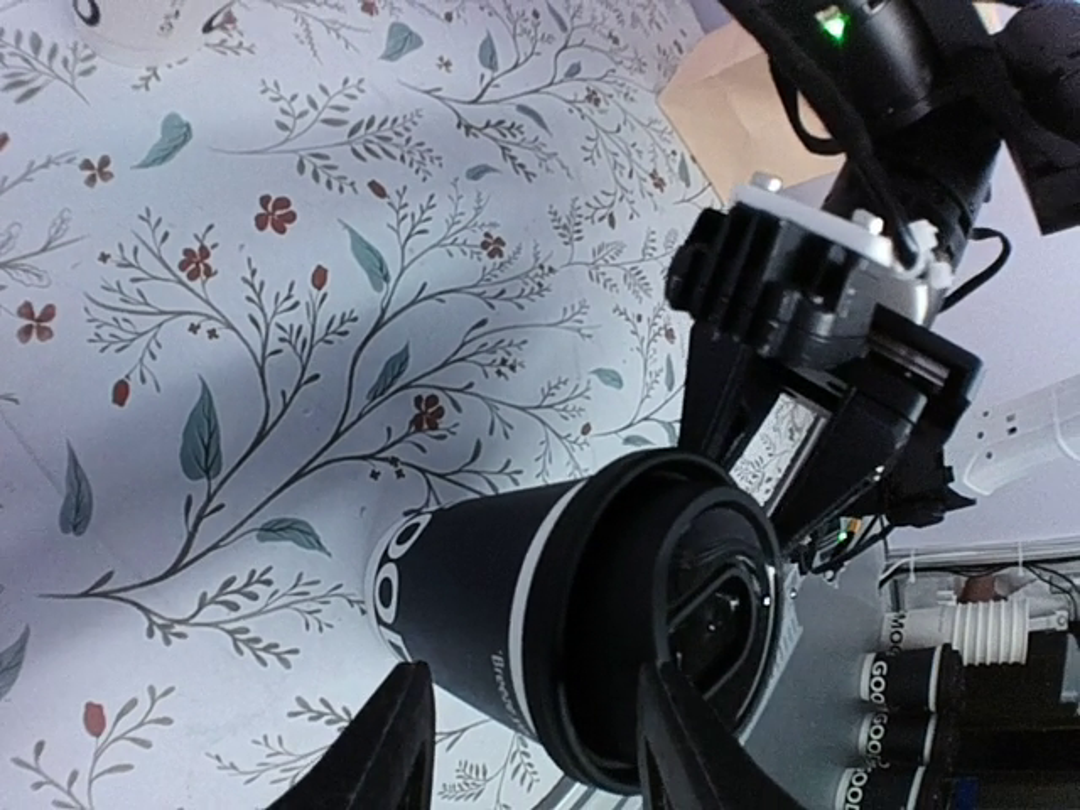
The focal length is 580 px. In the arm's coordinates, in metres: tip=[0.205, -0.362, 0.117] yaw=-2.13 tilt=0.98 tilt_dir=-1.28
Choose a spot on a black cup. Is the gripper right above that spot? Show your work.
Black cup: pixel (534, 598)
Going straight down, the gripper lands at: (299, 608)
Offset right in the image ~ 0.010 m
Offset up in the image ~ 0.014 m
Image right, in the arm's axes = (cos(yaw), sin(yaw)) = (cos(-2.13), sin(-2.13)) = (-0.531, -0.848)
Image up, in the arm's axes = (-sin(yaw), cos(yaw)) = (0.848, -0.531)
Move = offset right * image right + offset up * image up = 0.010 * (-0.531, -0.848) + 0.014 * (0.848, -0.531) = (0.007, -0.016) m
New position = tip + move = (0.205, -0.362) + (0.007, -0.016) = (0.212, -0.378) m
Distance to move = sqrt(0.007**2 + (-0.016)**2) = 0.017 m
Lined up (within 0.02 m)? 0.017 < 0.02, so yes
